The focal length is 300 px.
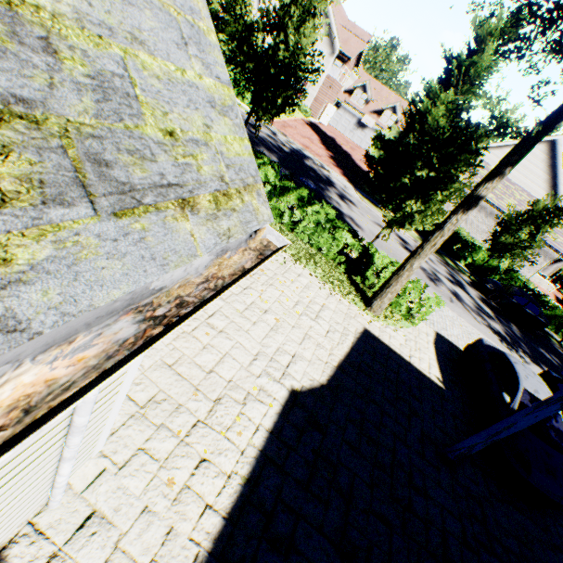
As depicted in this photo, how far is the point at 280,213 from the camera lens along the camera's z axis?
11384 millimetres

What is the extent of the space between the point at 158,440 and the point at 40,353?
3.65m

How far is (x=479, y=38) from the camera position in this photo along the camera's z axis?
20.5 m

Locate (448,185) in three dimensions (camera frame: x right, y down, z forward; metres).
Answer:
(6.40, -3.69, 11.35)

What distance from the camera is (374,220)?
20289mm

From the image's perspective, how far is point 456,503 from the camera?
229 inches

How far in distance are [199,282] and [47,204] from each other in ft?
2.76

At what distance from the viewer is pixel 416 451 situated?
20.7 ft

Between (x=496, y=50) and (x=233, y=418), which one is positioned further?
(x=496, y=50)

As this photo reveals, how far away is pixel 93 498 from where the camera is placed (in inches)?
128

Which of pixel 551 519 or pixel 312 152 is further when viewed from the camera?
pixel 312 152

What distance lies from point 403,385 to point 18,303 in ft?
27.8

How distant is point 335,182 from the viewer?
22.6 metres

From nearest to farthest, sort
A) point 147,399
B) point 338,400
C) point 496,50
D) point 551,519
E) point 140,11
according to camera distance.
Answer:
point 140,11
point 147,399
point 338,400
point 551,519
point 496,50

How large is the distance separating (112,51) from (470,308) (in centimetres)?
1941

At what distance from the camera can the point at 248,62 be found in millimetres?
11664

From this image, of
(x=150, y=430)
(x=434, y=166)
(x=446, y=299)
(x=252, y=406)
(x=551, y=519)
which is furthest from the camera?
(x=446, y=299)

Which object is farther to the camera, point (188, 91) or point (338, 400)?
point (338, 400)

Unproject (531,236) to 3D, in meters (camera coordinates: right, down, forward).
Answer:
(16.50, -2.98, 19.41)

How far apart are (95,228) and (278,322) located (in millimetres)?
6164

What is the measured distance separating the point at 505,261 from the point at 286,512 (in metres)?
23.2

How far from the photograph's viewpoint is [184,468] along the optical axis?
12.7 ft

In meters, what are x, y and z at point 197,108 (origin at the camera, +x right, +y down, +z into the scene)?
(-0.47, -0.96, 1.68)
